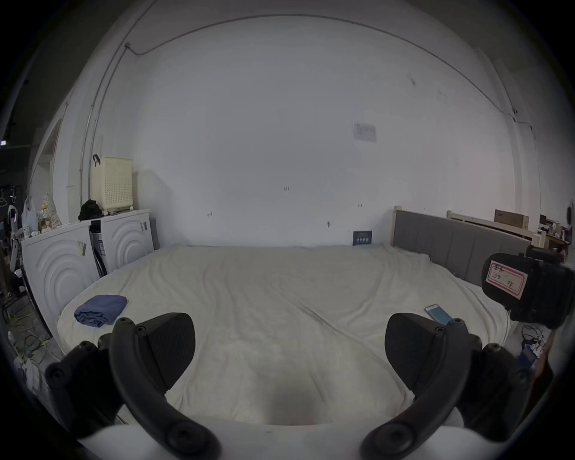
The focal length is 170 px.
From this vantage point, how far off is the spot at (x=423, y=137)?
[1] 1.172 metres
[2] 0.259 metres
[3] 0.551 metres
[1]
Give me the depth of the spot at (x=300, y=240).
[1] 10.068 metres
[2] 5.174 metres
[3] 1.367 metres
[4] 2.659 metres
[3]
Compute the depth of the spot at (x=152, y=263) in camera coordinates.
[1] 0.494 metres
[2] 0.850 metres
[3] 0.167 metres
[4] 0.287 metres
[2]
